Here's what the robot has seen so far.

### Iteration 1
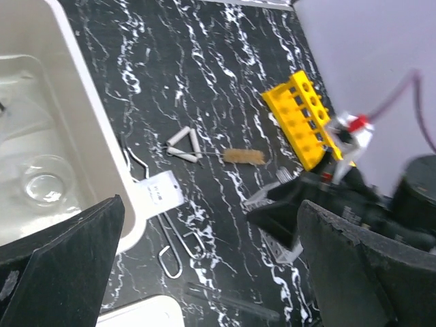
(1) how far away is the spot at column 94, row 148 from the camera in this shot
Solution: Depth: 32.7 cm.
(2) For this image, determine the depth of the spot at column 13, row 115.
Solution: Approximately 38.4 cm.
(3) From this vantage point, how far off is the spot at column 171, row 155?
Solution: About 49.6 cm.

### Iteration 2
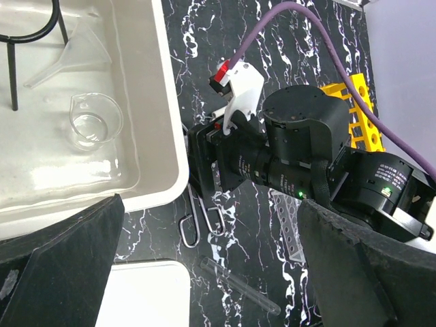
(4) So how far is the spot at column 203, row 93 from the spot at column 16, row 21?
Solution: My estimate is 26.7 cm.
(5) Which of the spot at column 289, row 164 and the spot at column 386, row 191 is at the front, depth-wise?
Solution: The spot at column 386, row 191 sits closer.
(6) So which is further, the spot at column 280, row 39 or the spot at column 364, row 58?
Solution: The spot at column 364, row 58 is further.

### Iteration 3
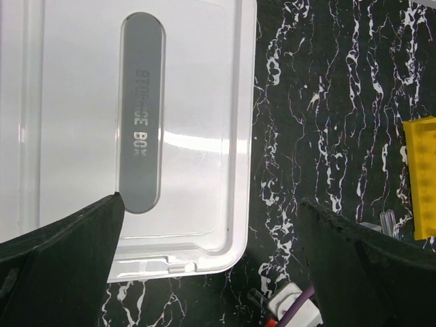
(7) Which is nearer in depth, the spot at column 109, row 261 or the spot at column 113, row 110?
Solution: The spot at column 109, row 261 is closer to the camera.

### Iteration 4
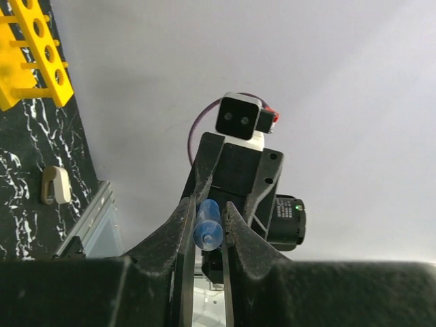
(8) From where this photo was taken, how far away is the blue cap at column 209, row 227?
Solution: Roughly 11.6 cm from the viewpoint.
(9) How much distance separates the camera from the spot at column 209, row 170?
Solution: Around 25.2 cm.
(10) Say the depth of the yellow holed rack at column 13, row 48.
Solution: Estimated at 41.0 cm.
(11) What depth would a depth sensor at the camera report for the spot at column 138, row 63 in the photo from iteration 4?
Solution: Its depth is about 60.7 cm.
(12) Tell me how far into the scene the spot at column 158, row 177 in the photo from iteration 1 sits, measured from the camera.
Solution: Roughly 46.7 cm.
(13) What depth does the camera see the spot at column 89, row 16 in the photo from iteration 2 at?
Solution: About 39.9 cm.
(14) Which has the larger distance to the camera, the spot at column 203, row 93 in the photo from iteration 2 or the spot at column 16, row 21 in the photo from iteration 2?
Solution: Farther: the spot at column 203, row 93 in the photo from iteration 2
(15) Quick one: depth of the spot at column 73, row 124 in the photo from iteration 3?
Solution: The camera is 22.9 cm from the spot at column 73, row 124 in the photo from iteration 3.
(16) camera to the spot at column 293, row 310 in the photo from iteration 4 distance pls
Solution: Maybe 3.1 cm.
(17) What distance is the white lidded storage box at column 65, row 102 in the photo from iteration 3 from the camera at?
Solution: It's roughly 22.6 cm from the lens.
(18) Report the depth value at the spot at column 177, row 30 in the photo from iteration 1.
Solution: Estimated at 57.6 cm.
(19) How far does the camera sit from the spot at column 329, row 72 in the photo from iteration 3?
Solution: The spot at column 329, row 72 in the photo from iteration 3 sits about 50.2 cm away.
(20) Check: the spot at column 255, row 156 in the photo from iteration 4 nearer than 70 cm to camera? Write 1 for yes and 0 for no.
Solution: 1
